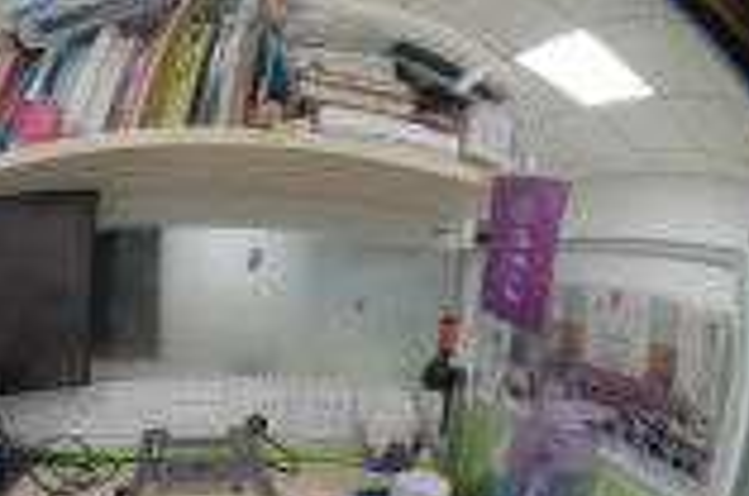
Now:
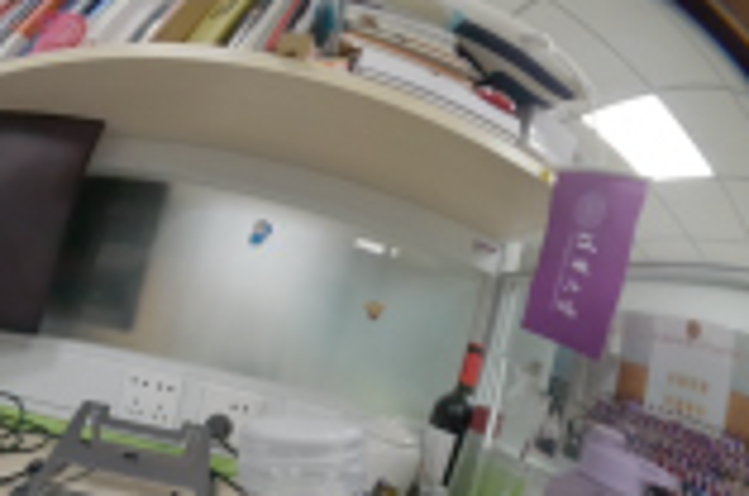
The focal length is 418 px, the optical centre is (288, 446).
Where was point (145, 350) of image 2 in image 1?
[181, 375]
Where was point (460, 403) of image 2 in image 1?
[443, 366]
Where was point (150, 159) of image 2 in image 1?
[144, 211]
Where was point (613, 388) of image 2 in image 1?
[559, 345]
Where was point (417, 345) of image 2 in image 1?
[400, 323]
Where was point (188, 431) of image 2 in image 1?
[235, 435]
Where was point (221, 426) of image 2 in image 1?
[259, 423]
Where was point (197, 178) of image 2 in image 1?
[188, 220]
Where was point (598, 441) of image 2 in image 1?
[545, 395]
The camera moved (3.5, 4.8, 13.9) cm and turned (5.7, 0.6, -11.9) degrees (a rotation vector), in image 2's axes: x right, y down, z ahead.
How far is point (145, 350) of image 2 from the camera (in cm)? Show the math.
Same point in image 1: (181, 375)
Lens distortion: too large to triangulate
Depth: about 55.7 cm
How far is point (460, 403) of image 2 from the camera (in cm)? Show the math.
Same point in image 1: (443, 366)
Lens distortion: too large to triangulate
Depth: about 55.6 cm
